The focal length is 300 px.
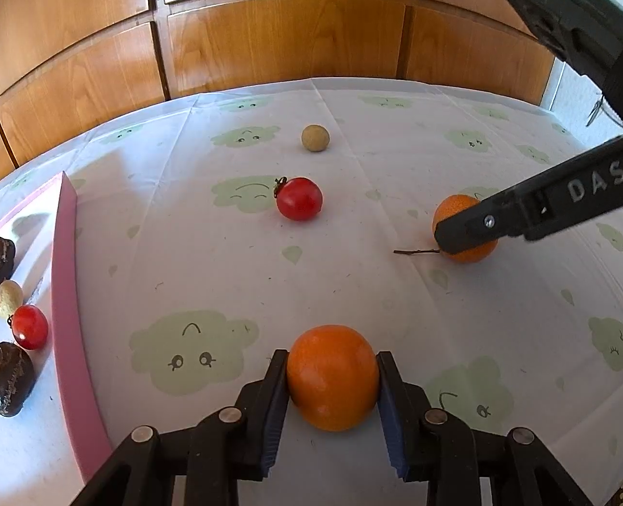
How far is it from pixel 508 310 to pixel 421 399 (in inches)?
4.02

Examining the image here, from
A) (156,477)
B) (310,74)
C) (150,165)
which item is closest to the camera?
(156,477)

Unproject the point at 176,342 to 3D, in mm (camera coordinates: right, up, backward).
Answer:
(-68, -43, -131)

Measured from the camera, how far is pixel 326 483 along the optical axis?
0.290 feet

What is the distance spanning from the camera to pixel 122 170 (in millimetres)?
247

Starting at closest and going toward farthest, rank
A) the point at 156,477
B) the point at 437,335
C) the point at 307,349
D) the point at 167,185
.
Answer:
the point at 156,477
the point at 307,349
the point at 437,335
the point at 167,185

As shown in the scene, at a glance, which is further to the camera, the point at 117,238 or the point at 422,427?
the point at 117,238

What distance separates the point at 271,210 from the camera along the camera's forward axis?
0.198 meters

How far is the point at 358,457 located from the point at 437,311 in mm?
84

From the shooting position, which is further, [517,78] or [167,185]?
[517,78]

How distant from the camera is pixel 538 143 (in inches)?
12.68

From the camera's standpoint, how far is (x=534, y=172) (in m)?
0.257

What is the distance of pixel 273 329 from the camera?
13.8 cm

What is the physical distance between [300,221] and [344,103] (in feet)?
0.739

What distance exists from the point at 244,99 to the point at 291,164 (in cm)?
19.0

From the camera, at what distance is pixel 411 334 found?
134 millimetres

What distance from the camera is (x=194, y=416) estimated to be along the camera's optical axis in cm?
10.7

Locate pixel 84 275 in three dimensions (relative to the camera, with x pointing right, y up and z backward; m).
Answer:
(-0.156, -0.011, -0.159)

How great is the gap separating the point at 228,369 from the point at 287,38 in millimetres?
458

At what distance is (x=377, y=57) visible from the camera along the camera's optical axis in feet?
1.349

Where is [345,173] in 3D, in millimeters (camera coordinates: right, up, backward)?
(26, 63, -228)

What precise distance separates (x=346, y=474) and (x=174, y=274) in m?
0.138
